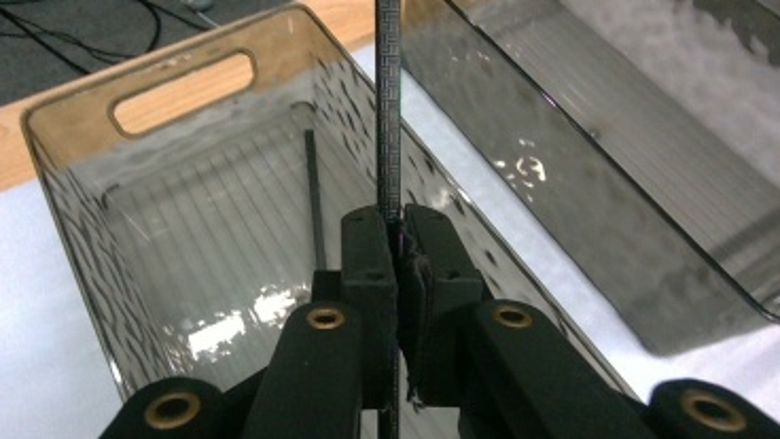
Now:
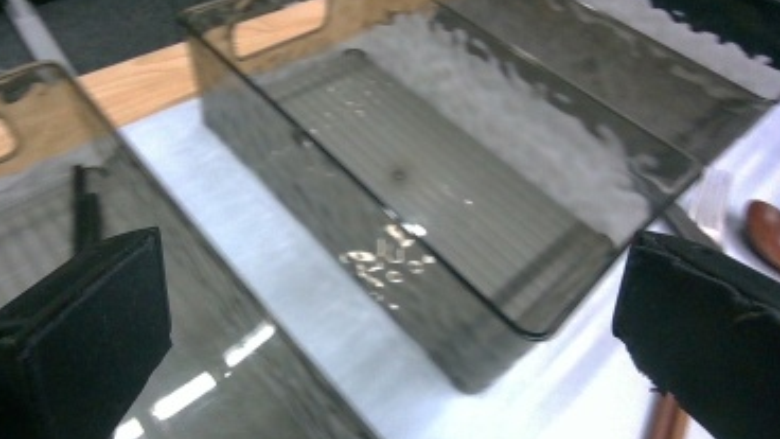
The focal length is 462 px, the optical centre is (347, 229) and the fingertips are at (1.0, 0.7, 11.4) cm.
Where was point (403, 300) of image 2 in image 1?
[606, 259]
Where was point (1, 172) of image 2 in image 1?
[236, 102]
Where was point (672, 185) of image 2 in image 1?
out of view
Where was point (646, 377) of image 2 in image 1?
out of view
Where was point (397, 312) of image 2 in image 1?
[592, 270]
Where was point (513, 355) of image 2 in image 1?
[739, 331]
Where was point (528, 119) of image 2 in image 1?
[754, 85]
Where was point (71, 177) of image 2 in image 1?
[285, 109]
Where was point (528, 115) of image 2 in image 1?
[755, 81]
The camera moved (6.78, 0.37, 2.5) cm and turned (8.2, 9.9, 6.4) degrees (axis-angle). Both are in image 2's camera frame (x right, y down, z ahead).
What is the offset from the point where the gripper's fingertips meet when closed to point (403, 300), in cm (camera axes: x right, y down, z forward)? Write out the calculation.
Match in image 1: (606, 259)
Lens distortion: small
Corrected for the turn = (606, 259) rotated by (-8.2, -9.9, -6.4) degrees = (518, 298)
Shift in x = 518 - 403 = 115 px
Pixels from centre = 518 - 347 = 171 px
Depth = (focal length * move right - pixels from centre * move ahead) / shift = (462 * 6.78 - 171 * 2.5) / 115 = (3132.36 - 427.5) / 115 = 2704.86 / 115 = 23.5 cm
Right of the camera = (x - centre x) * depth / focal length = (403 - 347) * 23.5 / 462 = 2.8 cm
Down from the camera = (y - centre y) * depth / focal length = (300 - 229) * 23.5 / 462 = 3.6 cm
Offset = (right, down, depth) - fingertips = (2.8, 3.6, 23.5) - (1.0, 0.7, 11.4) = (1.8, 2.9, 12.1) cm
Between the fingers? no
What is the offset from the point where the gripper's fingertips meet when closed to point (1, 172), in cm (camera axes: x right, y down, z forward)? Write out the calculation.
Match in image 1: (236, 102)
Lens distortion: small
Corrected for the turn = (236, 102) rotated by (-8.2, -9.9, -6.4) degrees = (141, 183)
Shift in x = 141 - 1 = 140 px
Pixels from centre = 141 - 347 = -206 px
Depth = (focal length * move right - pixels from centre * move ahead) / shift = (462 * 6.78 - (-206) * 2.5) / 140 = (3132.36 - (-515)) / 140 = 3647.36 / 140 = 26.1 cm
Right of the camera: about -19.9 cm
Down from the camera: about -3.2 cm
Offset = (right, down, depth) - fingertips = (-19.9, -3.2, 26.1) - (1.0, 0.7, 11.4) = (-20.9, -3.9, 14.7) cm
Between the fingers? no
